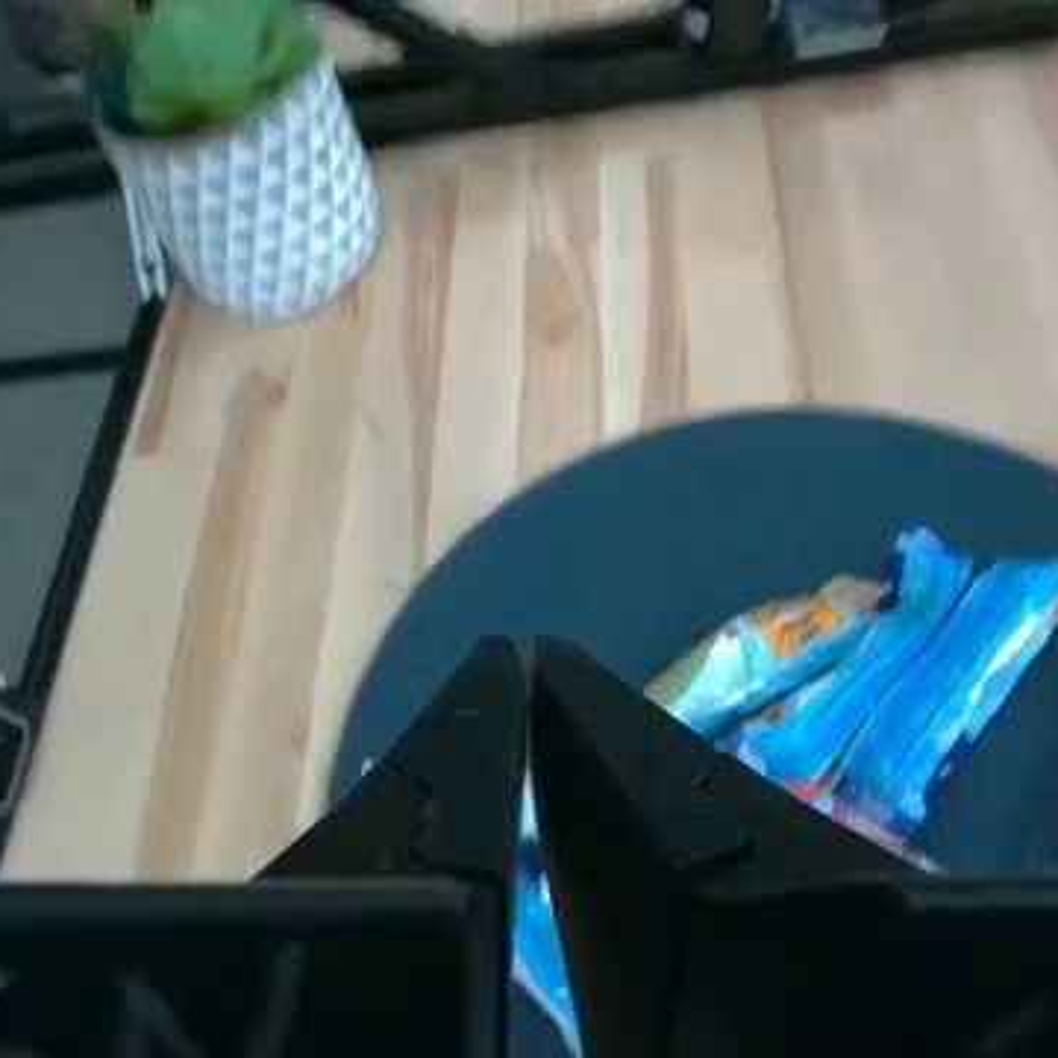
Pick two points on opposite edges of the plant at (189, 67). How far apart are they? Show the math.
Physical size ≈ 10.7 cm
Opposite edges: (92, 67), (310, 67)
Size in pixels = 310 - 92 = 218 px
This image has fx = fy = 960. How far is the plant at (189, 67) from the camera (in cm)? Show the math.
Distance = focal length × physical size / size in pixels = 960 × 10.7 / 218 = 47.1 cm
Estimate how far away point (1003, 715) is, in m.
0.361
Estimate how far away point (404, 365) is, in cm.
53.4
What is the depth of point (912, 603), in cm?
37.4
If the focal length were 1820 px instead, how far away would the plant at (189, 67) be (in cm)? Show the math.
Distance = focal length × physical size / size in pixels = 1820 × 10.7 / 218 = 89.3 cm
